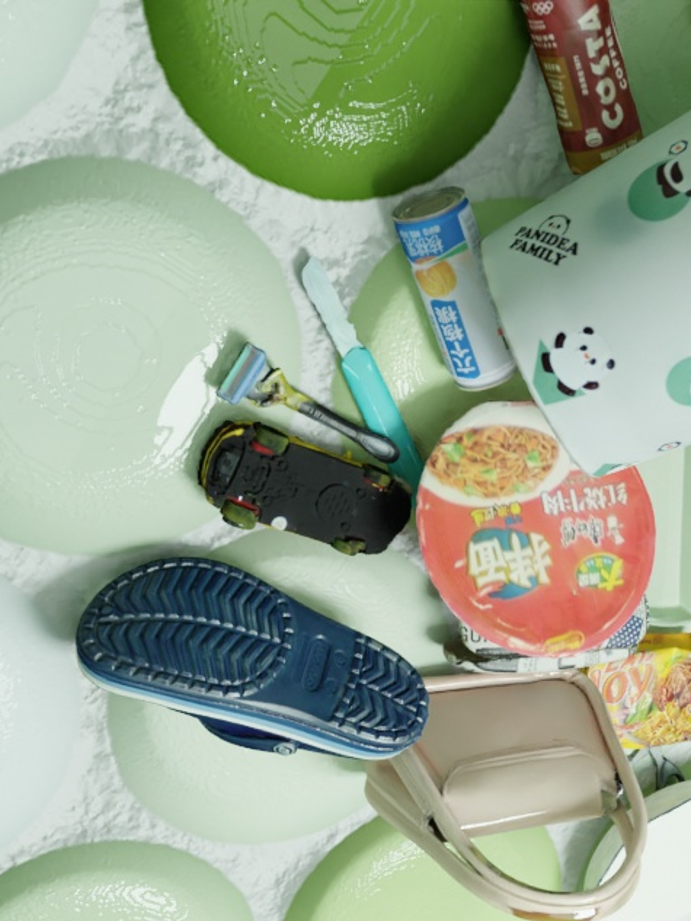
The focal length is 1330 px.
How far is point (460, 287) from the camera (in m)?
0.904
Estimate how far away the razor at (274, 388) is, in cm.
92.8
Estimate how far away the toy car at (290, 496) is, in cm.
93.7
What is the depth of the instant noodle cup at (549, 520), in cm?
99.0
